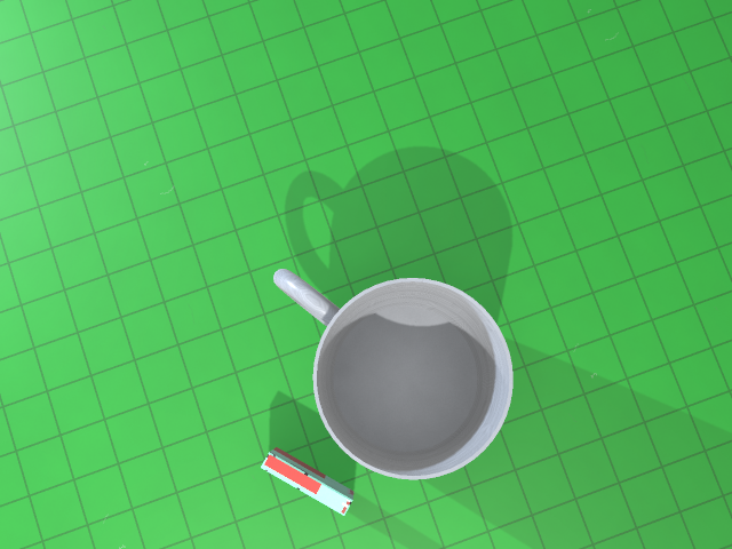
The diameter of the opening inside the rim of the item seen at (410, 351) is 9.1 centimeters.
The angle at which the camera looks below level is 82°.
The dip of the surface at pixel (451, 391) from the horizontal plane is 0°.
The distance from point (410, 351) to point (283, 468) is 9.8 centimeters.
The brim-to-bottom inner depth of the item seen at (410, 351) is 7.9 centimeters.
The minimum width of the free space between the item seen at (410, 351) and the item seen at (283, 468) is 2.3 centimeters.
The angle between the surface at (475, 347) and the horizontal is 83°.
